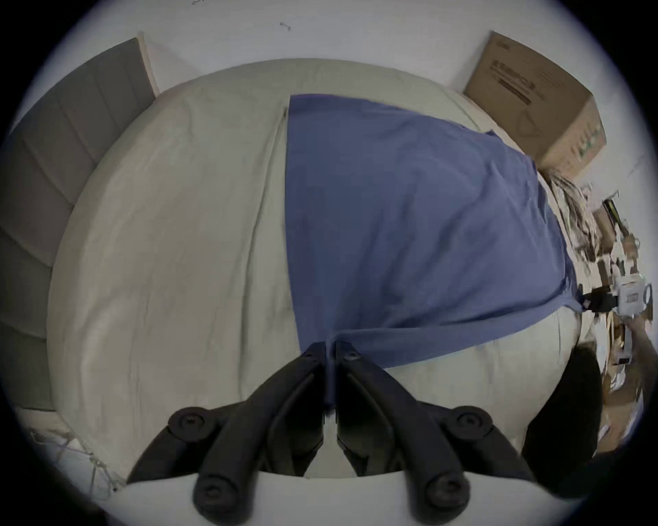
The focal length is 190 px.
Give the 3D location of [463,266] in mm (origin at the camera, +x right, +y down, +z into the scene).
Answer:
(153, 3, 188)

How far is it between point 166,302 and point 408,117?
466 millimetres

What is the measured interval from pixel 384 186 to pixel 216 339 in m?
0.236

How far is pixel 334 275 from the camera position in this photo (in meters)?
0.173

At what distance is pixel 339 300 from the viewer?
16.7cm

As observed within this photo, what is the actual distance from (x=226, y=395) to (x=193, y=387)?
33mm

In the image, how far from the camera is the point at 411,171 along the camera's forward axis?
226 millimetres

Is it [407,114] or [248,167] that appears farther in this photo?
[407,114]

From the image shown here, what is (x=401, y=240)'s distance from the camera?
193 mm

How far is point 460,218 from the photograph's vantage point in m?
0.208

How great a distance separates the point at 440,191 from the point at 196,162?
1.097 ft

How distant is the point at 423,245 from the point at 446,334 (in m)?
0.098

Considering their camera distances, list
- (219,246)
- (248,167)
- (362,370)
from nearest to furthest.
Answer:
1. (362,370)
2. (219,246)
3. (248,167)

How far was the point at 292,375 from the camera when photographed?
0.073 metres

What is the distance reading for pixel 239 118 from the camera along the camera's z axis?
25.1cm

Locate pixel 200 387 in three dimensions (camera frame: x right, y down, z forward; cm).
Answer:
(-11.2, 10.8, 12.3)

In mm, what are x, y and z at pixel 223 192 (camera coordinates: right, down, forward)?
(-119, -80, 190)

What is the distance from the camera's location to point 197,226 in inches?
6.82

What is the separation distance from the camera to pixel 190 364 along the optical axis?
0.421 ft

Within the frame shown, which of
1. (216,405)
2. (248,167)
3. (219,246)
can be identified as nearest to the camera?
(216,405)

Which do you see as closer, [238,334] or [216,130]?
[238,334]

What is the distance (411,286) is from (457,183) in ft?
0.591

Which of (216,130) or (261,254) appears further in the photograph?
(216,130)
